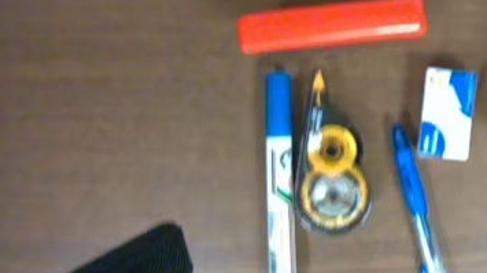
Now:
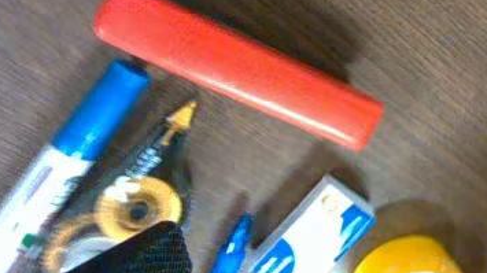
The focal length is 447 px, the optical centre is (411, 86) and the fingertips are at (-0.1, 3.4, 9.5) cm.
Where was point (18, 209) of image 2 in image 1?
[273, 180]
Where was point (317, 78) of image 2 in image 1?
[368, 2]
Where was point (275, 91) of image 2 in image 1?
[350, 24]
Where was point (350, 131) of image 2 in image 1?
[410, 20]
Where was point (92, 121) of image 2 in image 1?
[276, 110]
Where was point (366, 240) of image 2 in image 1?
[486, 96]
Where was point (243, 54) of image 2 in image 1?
[321, 14]
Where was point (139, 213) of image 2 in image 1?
[332, 150]
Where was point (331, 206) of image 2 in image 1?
[438, 81]
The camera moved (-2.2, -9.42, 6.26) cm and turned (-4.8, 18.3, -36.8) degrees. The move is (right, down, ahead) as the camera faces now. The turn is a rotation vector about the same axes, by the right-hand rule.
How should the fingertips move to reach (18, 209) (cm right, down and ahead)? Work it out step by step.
In image 1: (273, 180)
Lens distortion: small
With the camera's turn undone = (273, 180) rotated by (4.8, -18.3, 36.8) degrees = (80, -12)
Parallax in y = -12 − 209 = -221 px
Pixels from centre = -12 − 86 = -98 px
Depth = (focal length × move down − pixels from centre × move ahead) / parallax = (447 × (-9.42) − (-98) × 6.26) / (-221) = (-4210.74 − (-613.48)) / (-221) = -3597.26 / (-221) = 16.3 cm
Right of the camera ≈ -14.5 cm
Down from the camera ≈ 4.6 cm
Offset = (right, down, depth) − fingertips = (-14.5, 4.6, 16.3) − (-0.1, 3.4, 9.5) = (-14.4, 1.2, 6.8) cm
Between the fingers? no
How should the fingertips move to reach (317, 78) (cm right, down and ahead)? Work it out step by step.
In image 1: (368, 2)
Lens distortion: small
With the camera's turn undone = (368, 2) rotated by (4.8, -18.3, 36.8) degrees = (301, -99)
Parallax in y = -99 − 78 = -177 px
Pixels from centre = -99 − 86 = -185 px
Depth = (focal length × move down − pixels from centre × move ahead) / parallax = (447 × (-9.42) − (-185) × 6.26) / (-177) = (-4210.74 − (-1158.1)) / (-177) = -3052.64 / (-177) = 17.2 cm
Right of the camera = (x − centre x) × depth / focal length = (317 − 411) × 17.2 / 447 = -3.6 cm
Down from the camera = (y − centre y) × depth / focal length = (78 − 86) × 17.2 / 447 = -0.3 cm
Offset = (right, down, depth) − fingertips = (-3.6, -0.3, 17.2) − (-0.1, 3.4, 9.5) = (-3.5, -3.7, 7.7) cm
Between the fingers? no
